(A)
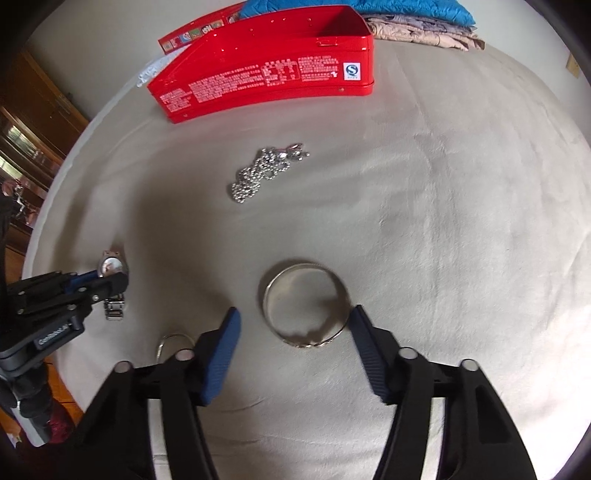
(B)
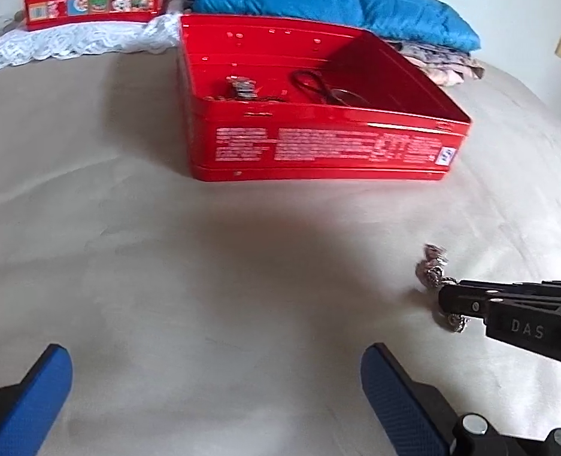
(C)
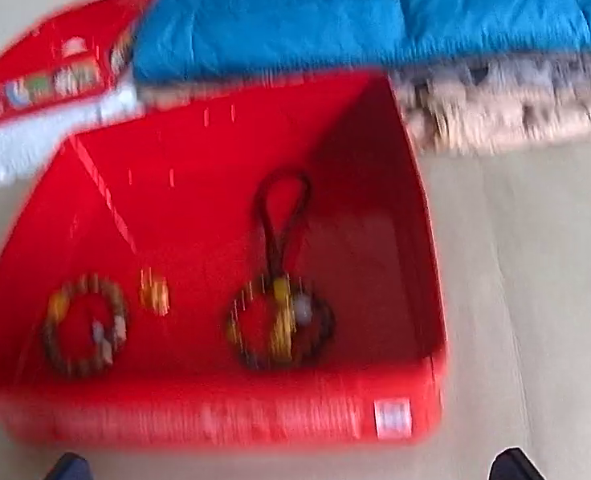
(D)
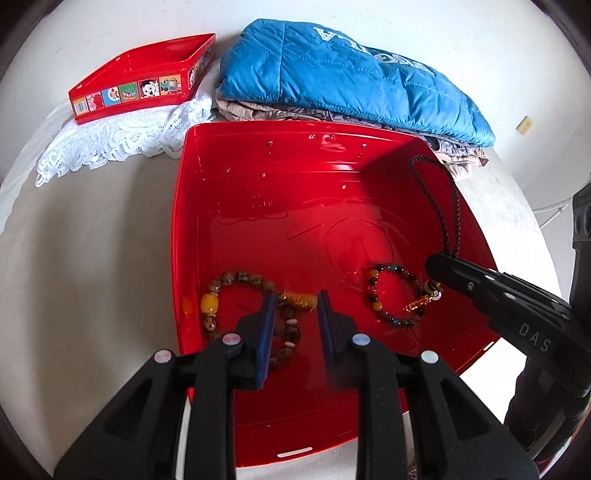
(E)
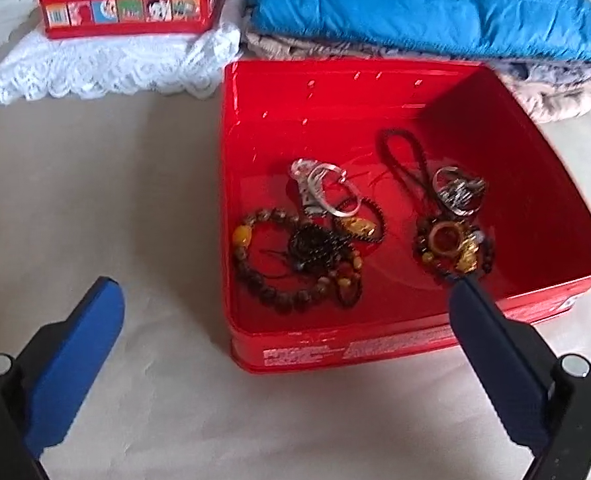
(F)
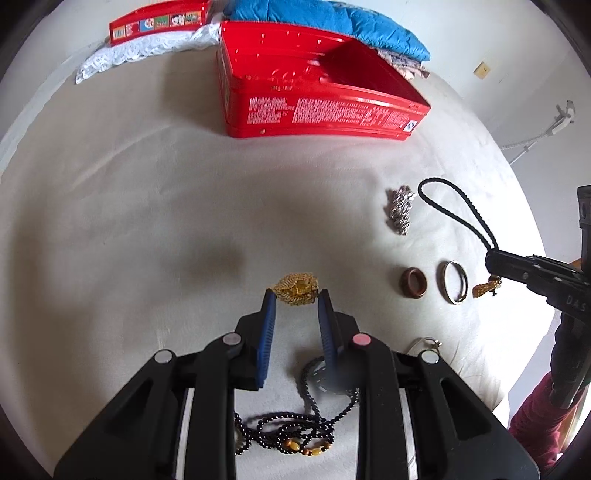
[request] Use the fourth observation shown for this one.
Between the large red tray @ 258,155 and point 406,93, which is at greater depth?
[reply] Looks like point 406,93.
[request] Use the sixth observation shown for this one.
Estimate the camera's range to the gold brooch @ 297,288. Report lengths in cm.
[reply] Somewhere near 12.8 cm.
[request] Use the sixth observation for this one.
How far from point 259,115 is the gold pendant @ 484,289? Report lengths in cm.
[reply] It comes to 25.4 cm.
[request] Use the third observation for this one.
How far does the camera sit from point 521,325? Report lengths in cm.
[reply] Point 521,325 sits about 24.5 cm away.
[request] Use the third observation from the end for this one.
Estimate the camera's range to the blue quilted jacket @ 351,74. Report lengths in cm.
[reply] Somewhere near 21.8 cm.
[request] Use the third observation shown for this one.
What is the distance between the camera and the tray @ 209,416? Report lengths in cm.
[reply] That's 19.7 cm.
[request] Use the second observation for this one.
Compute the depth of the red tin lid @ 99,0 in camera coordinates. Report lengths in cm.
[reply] It's about 42.9 cm away.
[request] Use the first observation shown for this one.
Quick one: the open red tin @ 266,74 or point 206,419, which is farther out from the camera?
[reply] The open red tin @ 266,74, it's more distant.
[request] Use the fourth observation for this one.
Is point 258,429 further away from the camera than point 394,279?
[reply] no
